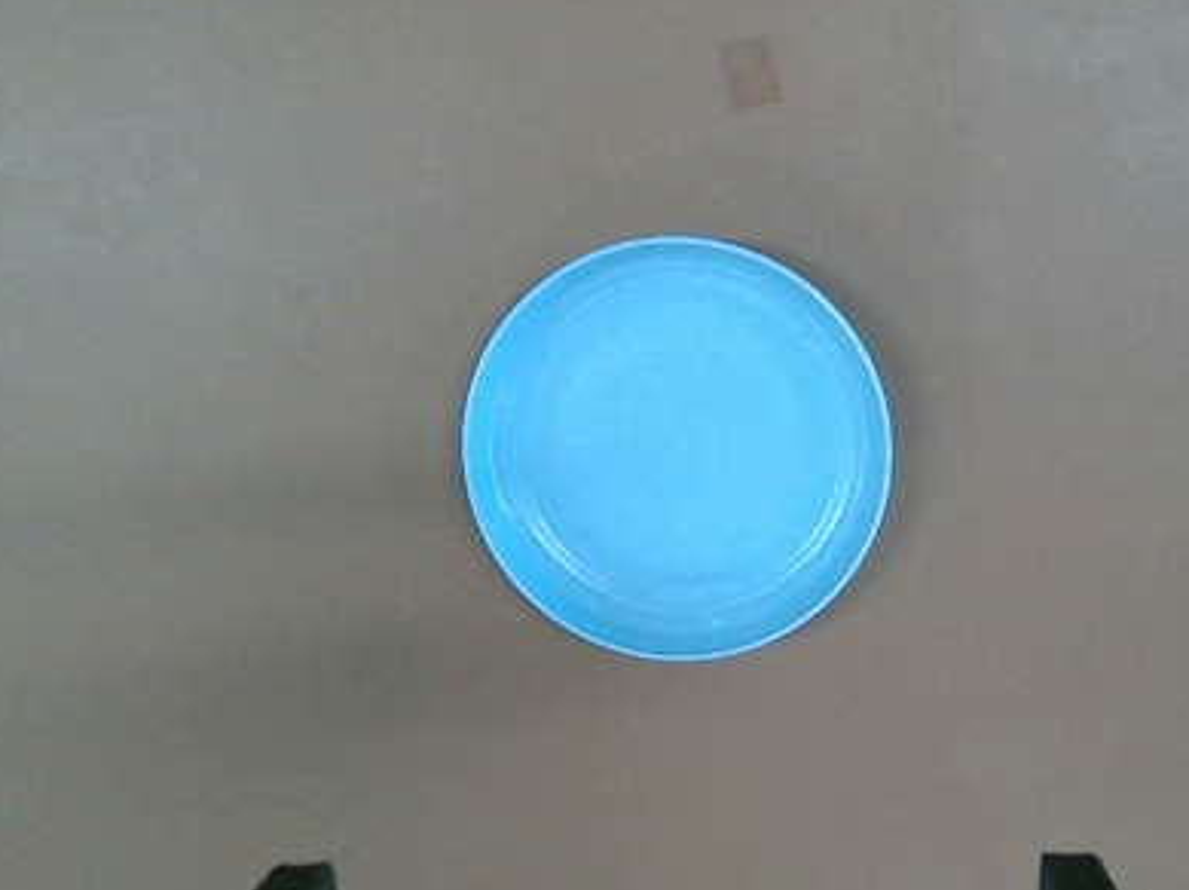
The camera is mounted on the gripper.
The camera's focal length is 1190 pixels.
Query: Before I do anything, I need to know how wide the blue plate is. (in cm)
Result: 19.8 centimetres, roughly.
Query: I'd like the distance from the camera to the blue plate. (in cm)
Result: Roughly 56.4 centimetres from the viewpoint.
